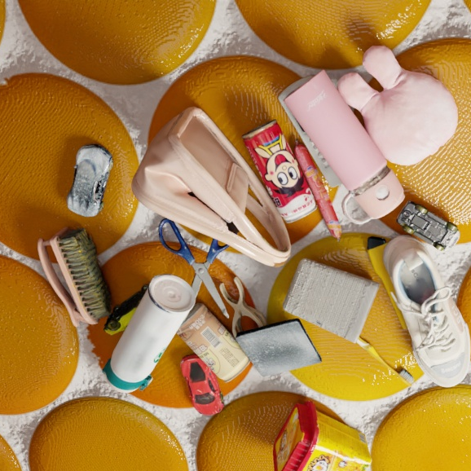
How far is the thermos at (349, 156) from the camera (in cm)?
97.8
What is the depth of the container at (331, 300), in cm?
105.6
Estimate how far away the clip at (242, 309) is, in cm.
111.0
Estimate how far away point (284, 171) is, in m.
0.996
